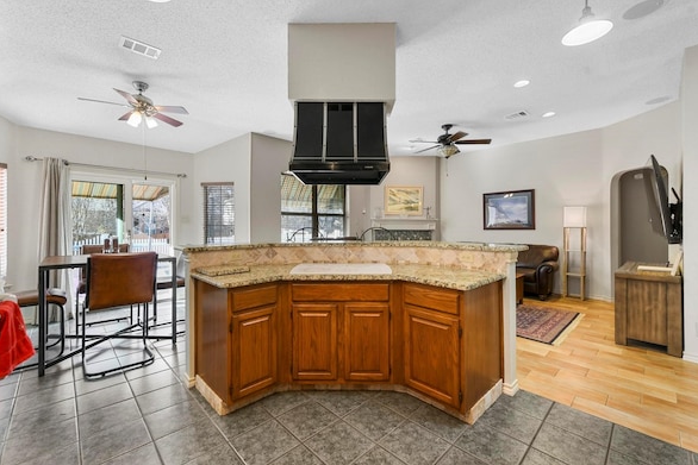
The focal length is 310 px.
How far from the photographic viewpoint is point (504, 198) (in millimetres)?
6025

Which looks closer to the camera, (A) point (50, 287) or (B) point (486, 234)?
(A) point (50, 287)

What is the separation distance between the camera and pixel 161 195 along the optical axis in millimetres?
5613

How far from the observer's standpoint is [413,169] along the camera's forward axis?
6.88 meters

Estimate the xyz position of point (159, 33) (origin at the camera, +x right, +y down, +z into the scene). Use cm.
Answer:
(-146, -152, 227)

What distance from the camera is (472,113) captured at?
13.9 feet

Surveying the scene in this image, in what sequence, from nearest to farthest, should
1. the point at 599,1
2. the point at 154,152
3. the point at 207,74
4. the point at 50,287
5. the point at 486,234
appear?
1. the point at 599,1
2. the point at 207,74
3. the point at 50,287
4. the point at 154,152
5. the point at 486,234

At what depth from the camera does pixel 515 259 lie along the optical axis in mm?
2243

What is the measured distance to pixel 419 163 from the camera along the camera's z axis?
690 centimetres

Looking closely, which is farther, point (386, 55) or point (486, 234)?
point (486, 234)

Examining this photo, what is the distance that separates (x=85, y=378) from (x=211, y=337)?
1.37 m

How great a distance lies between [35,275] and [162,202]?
2.04m

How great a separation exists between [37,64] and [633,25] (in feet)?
16.2

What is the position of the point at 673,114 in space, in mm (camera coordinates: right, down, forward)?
(4072, -1485, 3923)

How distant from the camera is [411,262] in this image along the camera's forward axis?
8.77 feet

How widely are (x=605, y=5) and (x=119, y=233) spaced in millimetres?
6644

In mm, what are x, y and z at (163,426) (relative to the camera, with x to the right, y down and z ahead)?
(-1169, 1221, 1941)

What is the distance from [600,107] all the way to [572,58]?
5.66 feet

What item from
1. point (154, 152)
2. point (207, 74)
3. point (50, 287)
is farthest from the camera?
point (154, 152)

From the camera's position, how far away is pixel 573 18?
2.25 meters

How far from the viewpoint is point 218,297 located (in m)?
2.04

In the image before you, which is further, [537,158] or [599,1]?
[537,158]

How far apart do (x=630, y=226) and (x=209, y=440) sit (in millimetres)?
6679
